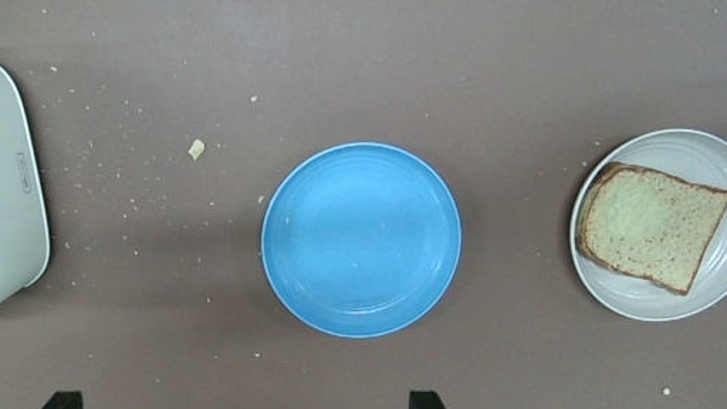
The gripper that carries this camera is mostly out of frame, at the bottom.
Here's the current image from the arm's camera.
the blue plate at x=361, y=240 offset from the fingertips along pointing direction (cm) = 39.9
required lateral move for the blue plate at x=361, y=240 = right
